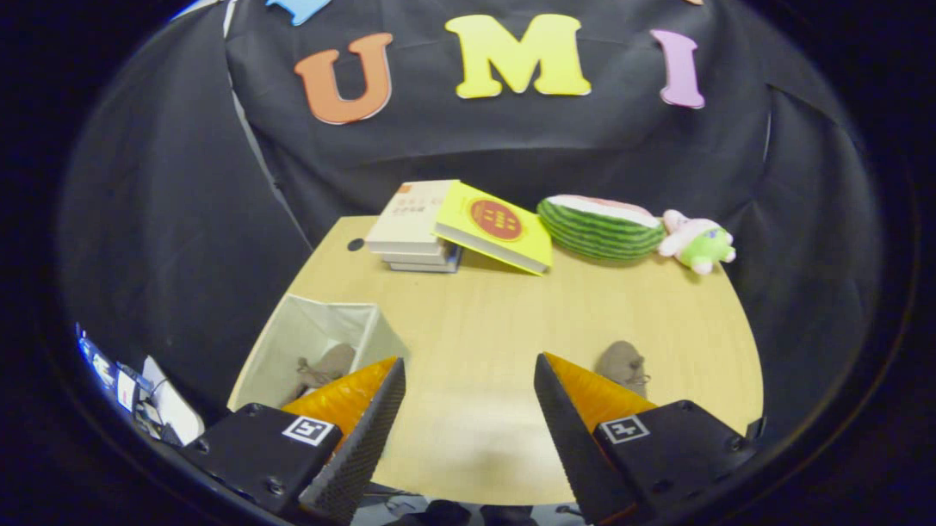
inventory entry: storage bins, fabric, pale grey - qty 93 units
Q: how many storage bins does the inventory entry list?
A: it lists 93 units.
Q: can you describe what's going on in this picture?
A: a two-fingered gripper with orange and black jaws is reaching over a light wooden table. on the table there are some books, a watermelon-looking plush, a pink and green soft toy, a pale open bin with a brown item in it, and another brown item out on the tabletop. behind it all is a black cloth with big colorful letters on it.
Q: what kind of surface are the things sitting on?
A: a light wooden table
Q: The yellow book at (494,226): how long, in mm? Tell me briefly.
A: close to 264mm
